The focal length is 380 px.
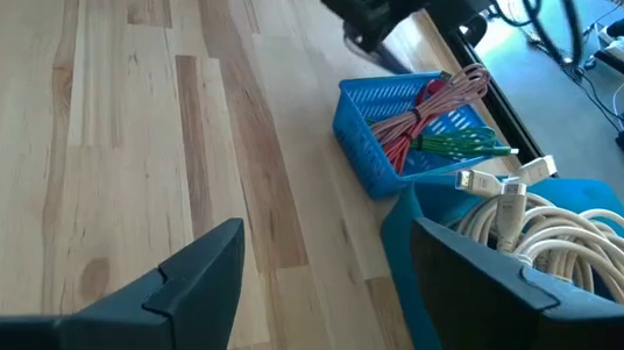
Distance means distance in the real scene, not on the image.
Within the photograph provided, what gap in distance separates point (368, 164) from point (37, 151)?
266 millimetres

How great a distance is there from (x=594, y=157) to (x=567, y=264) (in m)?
2.46

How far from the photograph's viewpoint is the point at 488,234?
1.015ft

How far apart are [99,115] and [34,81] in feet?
0.20

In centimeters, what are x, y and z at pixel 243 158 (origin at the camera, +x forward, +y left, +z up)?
(33.4, 6.0, 1.5)

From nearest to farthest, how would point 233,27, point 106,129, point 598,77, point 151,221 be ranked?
point 151,221 → point 106,129 → point 233,27 → point 598,77

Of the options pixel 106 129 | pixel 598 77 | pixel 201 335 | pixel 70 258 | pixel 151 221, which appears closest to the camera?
pixel 201 335

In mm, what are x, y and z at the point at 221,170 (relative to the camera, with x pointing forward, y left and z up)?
(319, 77, 4)

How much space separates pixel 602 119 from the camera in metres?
2.59

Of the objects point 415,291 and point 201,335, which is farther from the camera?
point 415,291

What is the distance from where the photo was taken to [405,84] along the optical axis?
400 mm

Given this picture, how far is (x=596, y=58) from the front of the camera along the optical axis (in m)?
3.01

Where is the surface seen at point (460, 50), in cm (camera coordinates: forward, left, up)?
(56.8, -22.2, 18.7)

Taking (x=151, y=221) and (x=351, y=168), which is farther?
(x=351, y=168)

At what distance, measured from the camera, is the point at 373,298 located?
0.31 m

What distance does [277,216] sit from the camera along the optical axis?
315mm

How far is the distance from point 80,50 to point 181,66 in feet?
0.29

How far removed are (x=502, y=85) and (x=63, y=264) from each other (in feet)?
8.47

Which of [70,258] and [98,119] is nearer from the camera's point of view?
[70,258]

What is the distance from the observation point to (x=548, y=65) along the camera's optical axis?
2.77 m

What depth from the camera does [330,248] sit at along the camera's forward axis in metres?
0.32

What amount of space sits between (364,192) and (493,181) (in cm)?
11.0

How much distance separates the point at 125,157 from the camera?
11.53 inches
